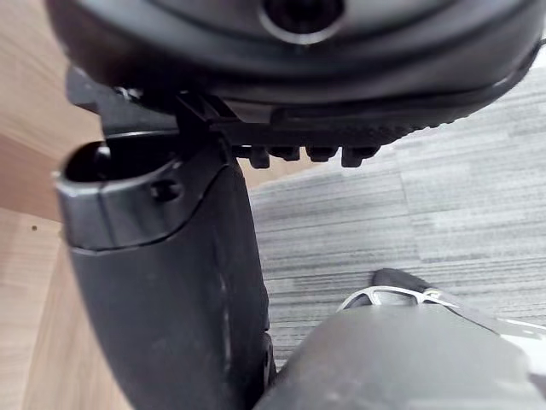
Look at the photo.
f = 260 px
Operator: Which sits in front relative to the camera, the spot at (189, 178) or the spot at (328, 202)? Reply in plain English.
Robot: The spot at (189, 178) is nearer the lens.
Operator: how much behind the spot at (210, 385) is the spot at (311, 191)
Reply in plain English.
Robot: I'd say 584 millimetres.
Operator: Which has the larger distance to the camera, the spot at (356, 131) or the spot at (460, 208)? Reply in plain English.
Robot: It would be the spot at (460, 208).
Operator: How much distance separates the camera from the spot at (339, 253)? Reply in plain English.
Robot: Around 586 millimetres.
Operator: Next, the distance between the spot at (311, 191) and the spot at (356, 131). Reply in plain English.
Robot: Approximately 587 millimetres.
